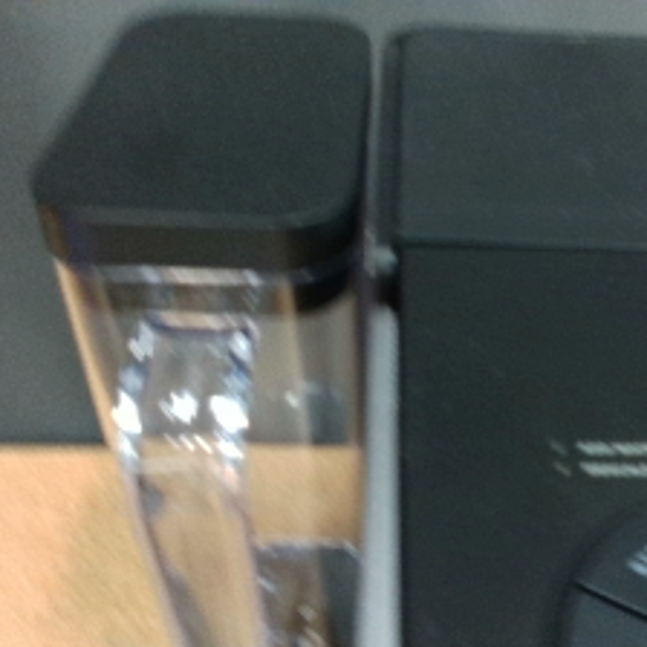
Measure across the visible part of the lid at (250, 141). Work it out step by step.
Real size ≈ 7.7 cm
Endpoints: (57, 135), (363, 146)
Size in pixels = √((363 − 57)² + (146 − 135)²) = 306 px
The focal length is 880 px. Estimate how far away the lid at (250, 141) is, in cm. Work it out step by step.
Depth = focal length × real size / size in pixels = 880 × 7.7 / 306 = 22.1 cm
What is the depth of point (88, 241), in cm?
20.5
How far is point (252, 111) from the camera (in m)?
0.241
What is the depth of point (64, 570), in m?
0.482
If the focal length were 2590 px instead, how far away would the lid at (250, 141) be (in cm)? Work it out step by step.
Depth = focal length × real size / size in pixels = 2590 × 7.7 / 306 = 65.2 cm
